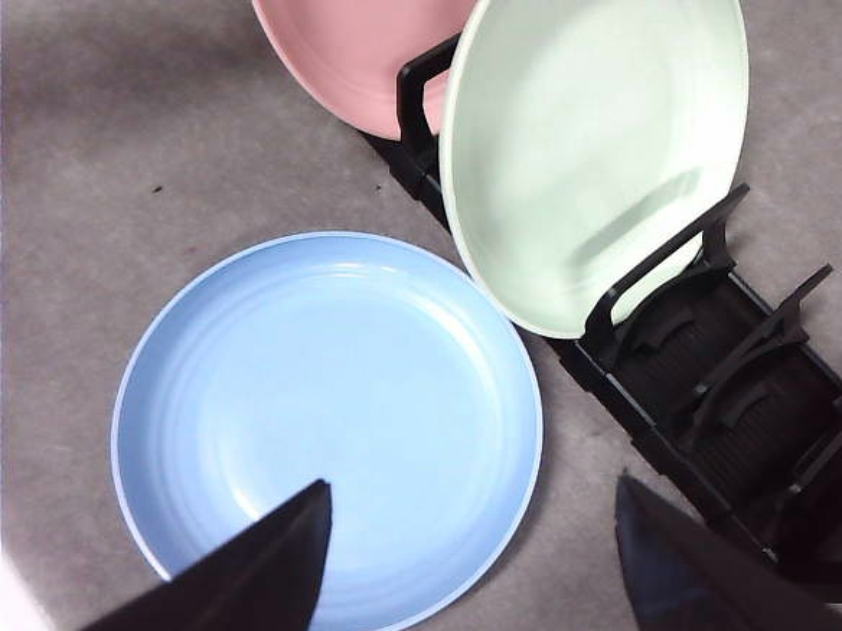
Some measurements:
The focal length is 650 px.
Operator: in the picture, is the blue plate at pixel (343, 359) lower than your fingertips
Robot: No.
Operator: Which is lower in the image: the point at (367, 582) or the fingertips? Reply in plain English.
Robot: In the image, the point at (367, 582) appears lower than the fingertips.
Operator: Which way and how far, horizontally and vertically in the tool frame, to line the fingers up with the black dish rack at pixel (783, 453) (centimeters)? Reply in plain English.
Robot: It's 16.7cm to the right and 11.1cm down in the gripper's frame.
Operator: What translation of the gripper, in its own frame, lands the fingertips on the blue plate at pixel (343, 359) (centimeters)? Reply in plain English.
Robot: The TCP reaches the blue plate at pixel (343, 359) after a tool-frame translation of 6.8cm to the left, 5.9cm down and 21.2cm forward.
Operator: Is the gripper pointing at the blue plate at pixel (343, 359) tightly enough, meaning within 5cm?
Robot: No.
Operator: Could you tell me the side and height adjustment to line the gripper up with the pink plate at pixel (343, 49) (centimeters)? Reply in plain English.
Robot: Go 6.9cm to the left and 9.2cm up.
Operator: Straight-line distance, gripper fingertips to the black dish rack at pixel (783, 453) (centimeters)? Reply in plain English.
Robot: Distance is 28.6cm.
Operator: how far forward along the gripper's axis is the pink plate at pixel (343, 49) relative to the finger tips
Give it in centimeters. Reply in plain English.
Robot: About 27.6cm along the axis.
